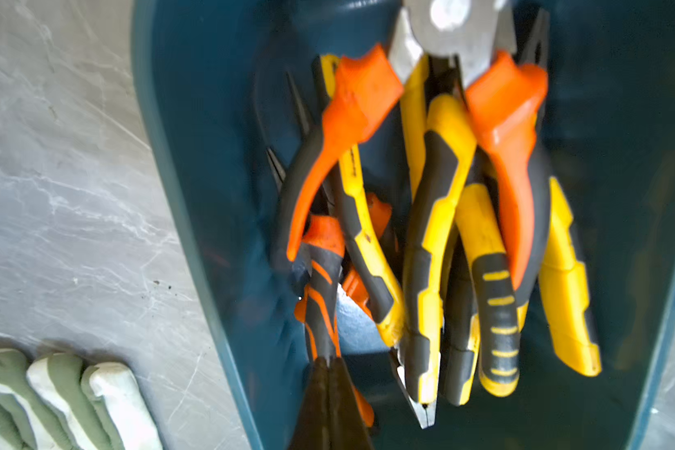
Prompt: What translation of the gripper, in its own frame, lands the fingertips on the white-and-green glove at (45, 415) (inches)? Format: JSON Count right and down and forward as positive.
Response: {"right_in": -7.8, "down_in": 4.6, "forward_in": 2.0}

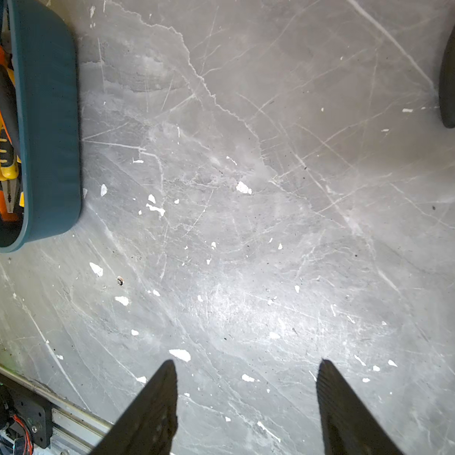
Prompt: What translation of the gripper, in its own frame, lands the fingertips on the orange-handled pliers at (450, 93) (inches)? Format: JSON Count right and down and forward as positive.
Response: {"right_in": 5.1, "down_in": -3.4, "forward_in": 4.6}

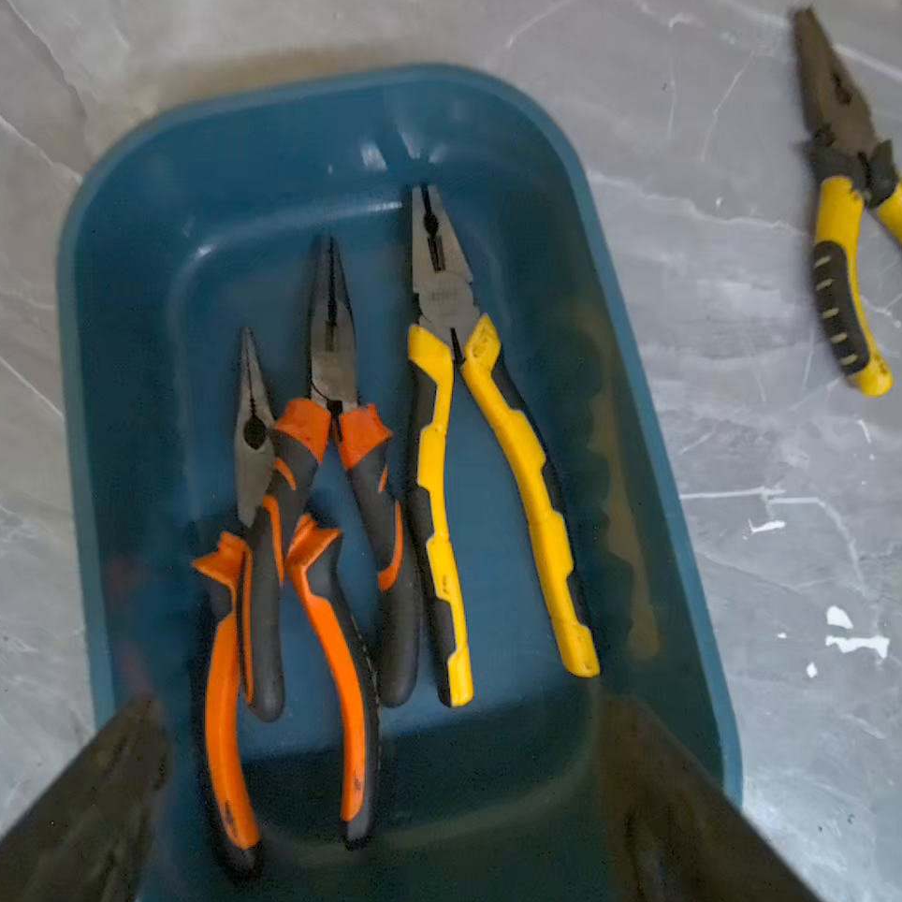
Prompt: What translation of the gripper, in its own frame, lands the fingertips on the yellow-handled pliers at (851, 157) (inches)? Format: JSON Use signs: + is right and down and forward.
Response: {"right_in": 7.8, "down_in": -1.8, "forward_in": 8.1}

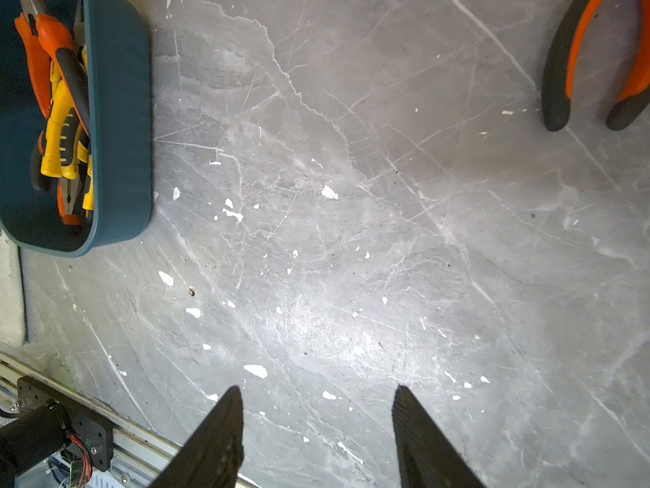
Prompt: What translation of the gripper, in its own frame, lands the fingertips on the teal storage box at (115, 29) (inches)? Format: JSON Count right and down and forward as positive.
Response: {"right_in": -6.7, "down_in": -5.4, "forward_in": 8.8}

